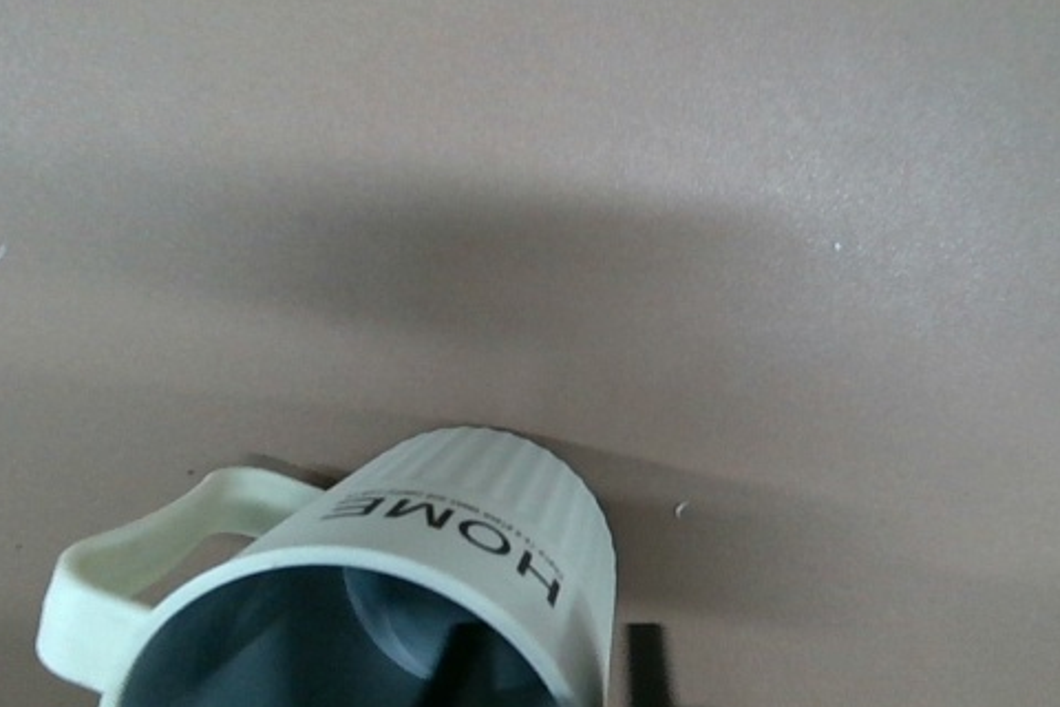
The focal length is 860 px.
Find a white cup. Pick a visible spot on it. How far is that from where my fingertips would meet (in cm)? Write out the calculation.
Where the fingertips would meet: at (558, 668), depth ≈ 16.4 cm
White cup: at (303, 641), depth ≈ 19.8 cm
Ahead = object depth - fingertip depth = 19.8 - 16.4 = 3.4 cm
Right of the fingertips ≈ -6.2 cm
Down from the fingertips ≈ 0.7 cm
Total distance = √(ahead² + right² + down²) = √(3.4² + (-6.2)² + 0.7²) = 7.1 cm
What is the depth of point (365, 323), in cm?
21.6
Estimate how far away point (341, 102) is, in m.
0.208
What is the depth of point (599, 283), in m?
0.210
